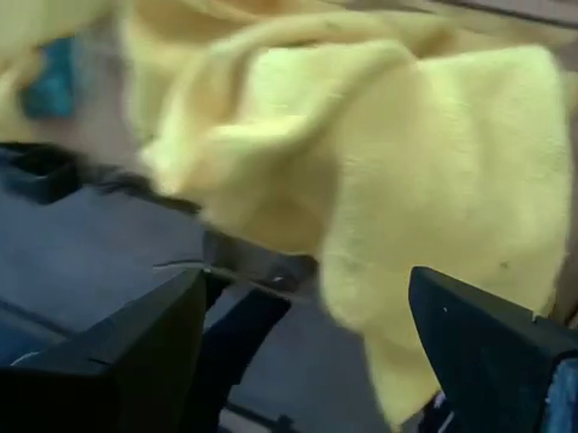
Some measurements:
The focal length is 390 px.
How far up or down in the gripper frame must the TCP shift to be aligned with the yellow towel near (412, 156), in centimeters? Up 2.4 cm
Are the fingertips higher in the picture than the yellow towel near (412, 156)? No
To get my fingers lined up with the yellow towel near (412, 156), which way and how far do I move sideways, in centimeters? Right 4.4 cm
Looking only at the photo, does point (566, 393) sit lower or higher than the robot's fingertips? Lower
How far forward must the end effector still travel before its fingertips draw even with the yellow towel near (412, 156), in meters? 0.058 m
